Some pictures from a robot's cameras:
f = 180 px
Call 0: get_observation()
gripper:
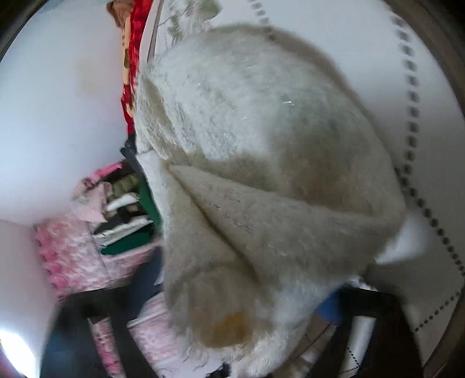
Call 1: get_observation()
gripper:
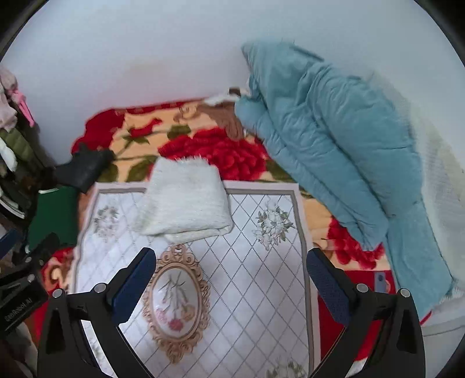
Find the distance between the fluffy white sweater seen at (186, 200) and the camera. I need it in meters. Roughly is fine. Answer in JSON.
{"result_m": 0.5}
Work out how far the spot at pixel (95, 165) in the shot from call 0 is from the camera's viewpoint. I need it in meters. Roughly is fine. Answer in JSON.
{"result_m": 1.3}
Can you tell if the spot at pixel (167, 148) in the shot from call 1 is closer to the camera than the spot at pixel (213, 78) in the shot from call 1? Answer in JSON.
{"result": true}
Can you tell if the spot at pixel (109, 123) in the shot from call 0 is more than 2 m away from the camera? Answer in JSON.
{"result": false}
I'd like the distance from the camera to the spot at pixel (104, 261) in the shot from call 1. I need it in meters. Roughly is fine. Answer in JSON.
{"result_m": 0.4}
